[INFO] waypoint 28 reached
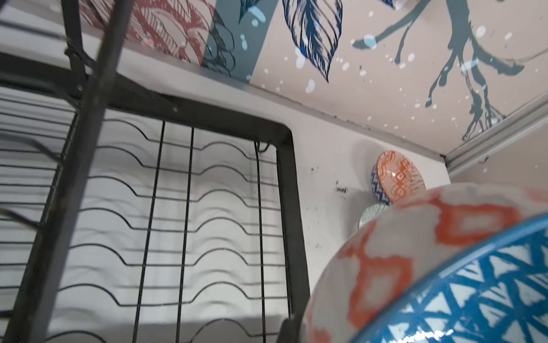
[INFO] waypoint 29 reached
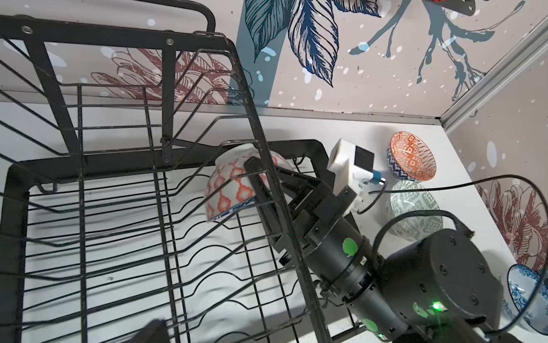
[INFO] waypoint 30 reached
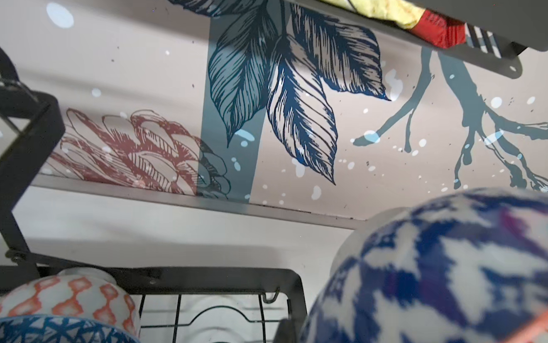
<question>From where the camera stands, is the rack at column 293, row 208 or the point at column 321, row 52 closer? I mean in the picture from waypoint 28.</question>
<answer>The rack at column 293, row 208 is closer.</answer>
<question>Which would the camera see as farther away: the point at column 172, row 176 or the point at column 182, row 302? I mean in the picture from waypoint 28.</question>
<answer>the point at column 172, row 176</answer>
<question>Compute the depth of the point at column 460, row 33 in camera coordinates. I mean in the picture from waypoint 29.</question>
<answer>The point at column 460, row 33 sits about 56 centimetres away.</answer>
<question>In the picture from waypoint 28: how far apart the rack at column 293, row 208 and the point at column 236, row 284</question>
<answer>Just about 11 centimetres.</answer>
